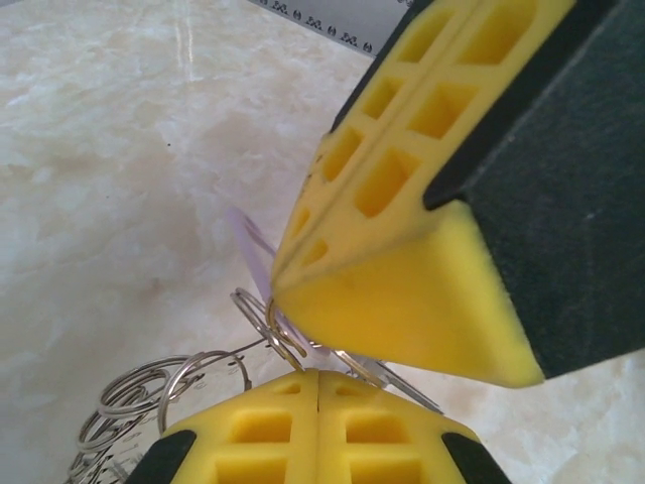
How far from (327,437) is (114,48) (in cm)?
45.9

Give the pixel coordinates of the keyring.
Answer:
(270, 321)

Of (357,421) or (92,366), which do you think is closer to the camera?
(357,421)

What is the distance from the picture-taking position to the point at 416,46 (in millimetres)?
72

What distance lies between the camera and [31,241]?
0.858 ft

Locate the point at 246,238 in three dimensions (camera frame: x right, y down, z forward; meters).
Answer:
(-0.051, -0.005, 0.293)

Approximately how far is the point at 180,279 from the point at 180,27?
0.331 m

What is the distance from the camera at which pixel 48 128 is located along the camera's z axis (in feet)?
1.055

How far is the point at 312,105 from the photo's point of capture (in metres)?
0.406

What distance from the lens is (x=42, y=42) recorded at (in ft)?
1.261

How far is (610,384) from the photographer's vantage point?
279mm

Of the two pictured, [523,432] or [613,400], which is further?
[613,400]

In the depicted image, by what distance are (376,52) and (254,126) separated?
300 mm

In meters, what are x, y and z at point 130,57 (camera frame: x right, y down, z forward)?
(-0.187, -0.189, 0.397)

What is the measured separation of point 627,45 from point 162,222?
0.951ft

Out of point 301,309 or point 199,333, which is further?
point 199,333

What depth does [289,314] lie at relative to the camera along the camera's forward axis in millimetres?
70

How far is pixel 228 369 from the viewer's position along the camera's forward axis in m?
0.238
